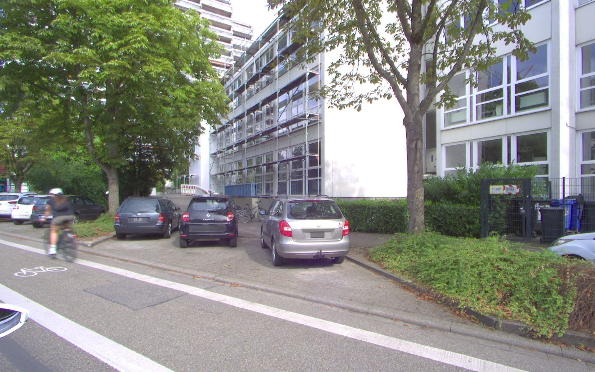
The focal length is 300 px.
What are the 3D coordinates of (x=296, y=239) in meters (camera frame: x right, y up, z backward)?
(-0.04, -0.91, -6.03)

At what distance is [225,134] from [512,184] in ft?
79.6

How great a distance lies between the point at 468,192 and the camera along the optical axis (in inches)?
408

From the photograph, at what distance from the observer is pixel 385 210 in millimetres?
11225

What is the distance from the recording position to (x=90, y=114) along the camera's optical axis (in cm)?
1357

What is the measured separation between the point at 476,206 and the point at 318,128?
8.33 m

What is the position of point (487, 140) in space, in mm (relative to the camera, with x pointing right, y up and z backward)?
(9599, 2472, -15382)

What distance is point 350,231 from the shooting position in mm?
6313

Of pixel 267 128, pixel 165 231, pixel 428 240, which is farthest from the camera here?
pixel 267 128

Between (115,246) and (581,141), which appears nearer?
(115,246)

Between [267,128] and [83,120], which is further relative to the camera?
[267,128]

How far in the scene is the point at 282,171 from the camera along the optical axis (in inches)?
765

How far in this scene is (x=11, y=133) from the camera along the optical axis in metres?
18.9

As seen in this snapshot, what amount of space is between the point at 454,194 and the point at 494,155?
39.3ft

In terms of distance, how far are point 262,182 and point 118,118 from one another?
10384mm

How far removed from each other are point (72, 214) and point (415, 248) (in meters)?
7.73

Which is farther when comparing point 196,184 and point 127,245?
point 196,184

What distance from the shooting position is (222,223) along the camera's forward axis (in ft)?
28.9

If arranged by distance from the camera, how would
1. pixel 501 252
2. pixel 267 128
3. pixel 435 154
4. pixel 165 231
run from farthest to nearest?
pixel 267 128, pixel 435 154, pixel 165 231, pixel 501 252

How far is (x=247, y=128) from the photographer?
80.6 ft

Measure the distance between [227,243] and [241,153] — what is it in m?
16.2

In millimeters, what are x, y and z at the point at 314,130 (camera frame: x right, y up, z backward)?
(889, 3117, -16181)

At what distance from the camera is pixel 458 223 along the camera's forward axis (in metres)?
9.95
